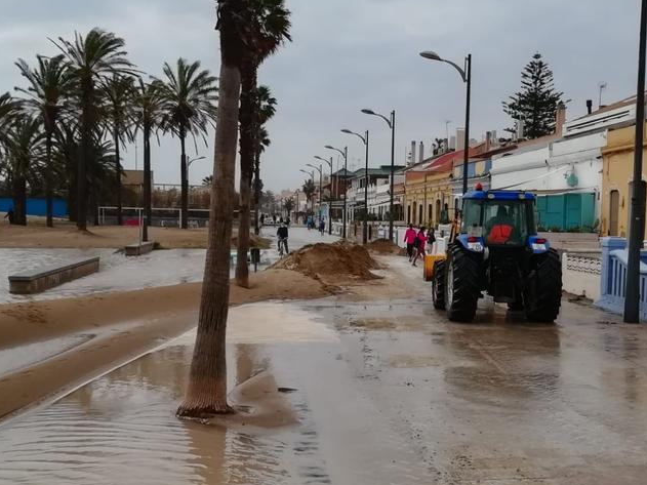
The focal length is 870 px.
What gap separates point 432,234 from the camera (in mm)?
40710

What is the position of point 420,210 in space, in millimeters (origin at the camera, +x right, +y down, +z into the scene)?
(7714, -2503, 68329)

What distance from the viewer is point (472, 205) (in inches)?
694

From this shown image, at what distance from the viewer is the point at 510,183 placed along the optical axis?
4276 centimetres

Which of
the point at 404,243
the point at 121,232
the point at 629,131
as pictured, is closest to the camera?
the point at 629,131

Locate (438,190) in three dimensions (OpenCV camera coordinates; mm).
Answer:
(8381, -3801, 62987)

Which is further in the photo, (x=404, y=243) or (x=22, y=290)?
(x=404, y=243)

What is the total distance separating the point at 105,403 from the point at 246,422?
74.4 inches

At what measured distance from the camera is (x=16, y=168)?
61.9m

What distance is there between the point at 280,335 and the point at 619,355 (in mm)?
5664

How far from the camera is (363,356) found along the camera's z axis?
41.4ft

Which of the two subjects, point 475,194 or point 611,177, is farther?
point 611,177

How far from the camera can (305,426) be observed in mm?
8323

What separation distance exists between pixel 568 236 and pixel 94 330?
20.3m

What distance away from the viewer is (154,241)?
4857cm

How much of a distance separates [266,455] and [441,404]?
262 centimetres

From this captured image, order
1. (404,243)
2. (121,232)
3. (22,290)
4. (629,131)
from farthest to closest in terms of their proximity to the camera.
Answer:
(121,232)
(404,243)
(629,131)
(22,290)

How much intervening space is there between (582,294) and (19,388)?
1595cm

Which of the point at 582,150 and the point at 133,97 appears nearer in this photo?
the point at 582,150

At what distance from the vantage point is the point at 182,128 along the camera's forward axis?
57983 mm

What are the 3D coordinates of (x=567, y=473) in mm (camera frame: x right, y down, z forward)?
(1879, 1776, 6541)

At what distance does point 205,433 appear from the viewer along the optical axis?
7.87 m

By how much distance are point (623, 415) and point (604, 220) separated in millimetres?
23040
